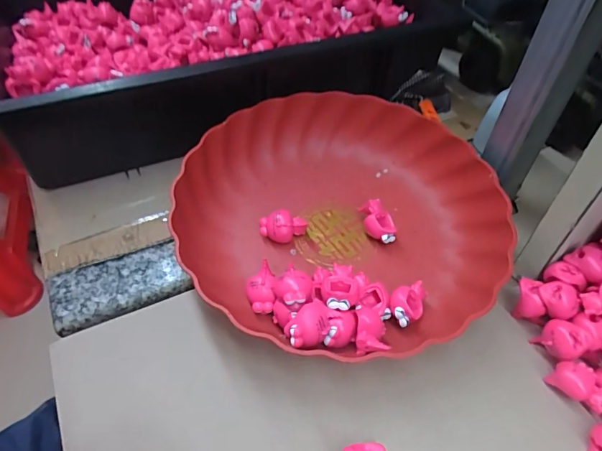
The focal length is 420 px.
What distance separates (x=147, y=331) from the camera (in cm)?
30.1

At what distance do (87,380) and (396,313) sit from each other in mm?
208

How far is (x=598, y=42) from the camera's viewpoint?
0.889 ft

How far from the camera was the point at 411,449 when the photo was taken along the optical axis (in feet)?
0.827

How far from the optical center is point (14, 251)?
1089 millimetres

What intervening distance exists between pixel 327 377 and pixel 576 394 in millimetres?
154

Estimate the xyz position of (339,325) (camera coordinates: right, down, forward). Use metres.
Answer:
(0.025, 0.065, 0.275)

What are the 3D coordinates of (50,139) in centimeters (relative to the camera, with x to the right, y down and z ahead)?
(-19.8, -6.8, 33.5)

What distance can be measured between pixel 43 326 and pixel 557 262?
1.197 metres

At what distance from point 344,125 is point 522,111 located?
15.0cm

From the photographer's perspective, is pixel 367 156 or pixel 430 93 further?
pixel 430 93

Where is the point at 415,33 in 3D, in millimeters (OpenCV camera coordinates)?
(109, -182, 401)

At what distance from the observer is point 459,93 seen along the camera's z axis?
1.595 ft

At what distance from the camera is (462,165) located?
363 mm

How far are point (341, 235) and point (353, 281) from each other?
63 mm

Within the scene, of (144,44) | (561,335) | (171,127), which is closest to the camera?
(561,335)

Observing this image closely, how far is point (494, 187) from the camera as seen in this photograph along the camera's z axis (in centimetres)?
33.4

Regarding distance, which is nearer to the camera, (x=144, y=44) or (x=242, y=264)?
(x=242, y=264)

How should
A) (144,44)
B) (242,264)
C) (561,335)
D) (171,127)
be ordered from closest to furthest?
1. (561,335)
2. (242,264)
3. (171,127)
4. (144,44)

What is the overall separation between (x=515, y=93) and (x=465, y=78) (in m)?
0.212

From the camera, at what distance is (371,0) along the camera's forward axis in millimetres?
485

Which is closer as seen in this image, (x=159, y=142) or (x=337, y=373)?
(x=337, y=373)

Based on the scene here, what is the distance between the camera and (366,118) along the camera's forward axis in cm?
39.5
